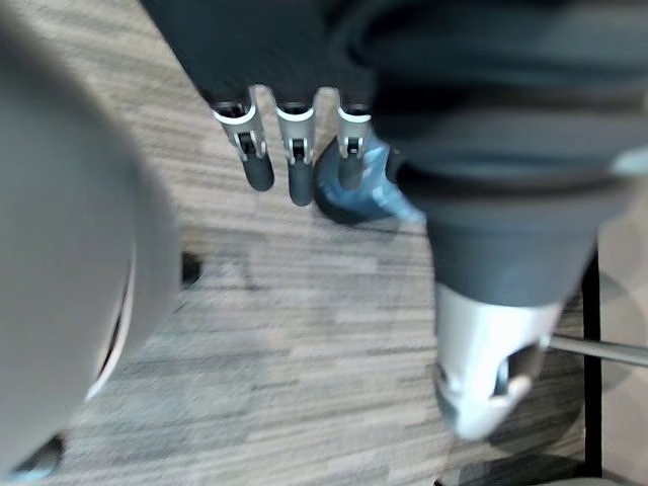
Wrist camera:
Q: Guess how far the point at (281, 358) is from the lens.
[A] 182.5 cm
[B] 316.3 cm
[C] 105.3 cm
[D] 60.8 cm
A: D
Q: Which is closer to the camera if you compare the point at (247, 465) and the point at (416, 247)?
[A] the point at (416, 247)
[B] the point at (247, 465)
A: B
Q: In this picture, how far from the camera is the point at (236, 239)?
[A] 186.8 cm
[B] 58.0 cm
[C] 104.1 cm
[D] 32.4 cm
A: B
